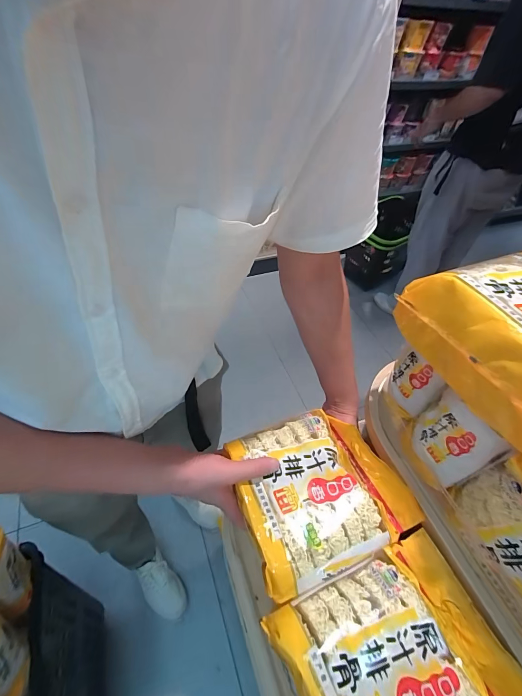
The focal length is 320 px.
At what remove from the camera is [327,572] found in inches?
14.84

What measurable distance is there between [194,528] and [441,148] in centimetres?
176.2

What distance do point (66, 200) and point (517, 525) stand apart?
18.07 inches

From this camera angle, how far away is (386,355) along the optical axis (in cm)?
176.8

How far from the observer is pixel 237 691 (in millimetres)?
853

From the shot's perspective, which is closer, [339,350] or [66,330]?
[66,330]

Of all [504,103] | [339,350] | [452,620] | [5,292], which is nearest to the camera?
[5,292]

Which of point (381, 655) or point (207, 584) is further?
point (207, 584)

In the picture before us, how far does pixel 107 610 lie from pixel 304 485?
92.9cm

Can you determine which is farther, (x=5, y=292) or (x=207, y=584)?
(x=207, y=584)

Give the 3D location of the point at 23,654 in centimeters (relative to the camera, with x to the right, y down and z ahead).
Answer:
(-35.6, 45.9, 48.0)

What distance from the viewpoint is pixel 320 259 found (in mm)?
429

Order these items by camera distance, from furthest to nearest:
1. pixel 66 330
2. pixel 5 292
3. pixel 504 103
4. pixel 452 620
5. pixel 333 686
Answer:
1. pixel 504 103
2. pixel 452 620
3. pixel 333 686
4. pixel 66 330
5. pixel 5 292

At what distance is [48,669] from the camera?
0.568 m

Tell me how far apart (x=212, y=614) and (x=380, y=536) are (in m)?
0.872

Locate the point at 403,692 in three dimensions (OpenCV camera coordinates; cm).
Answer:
(13.5, 32.6, 30.4)

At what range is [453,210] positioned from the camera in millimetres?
1364

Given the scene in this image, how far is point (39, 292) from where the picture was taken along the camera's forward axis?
0.695 ft

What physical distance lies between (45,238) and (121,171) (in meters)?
0.060

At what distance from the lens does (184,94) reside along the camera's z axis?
17.4cm

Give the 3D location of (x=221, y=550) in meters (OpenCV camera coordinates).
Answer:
(-0.134, 0.691, 1.095)

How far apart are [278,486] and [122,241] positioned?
1.107ft

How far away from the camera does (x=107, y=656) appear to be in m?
0.867
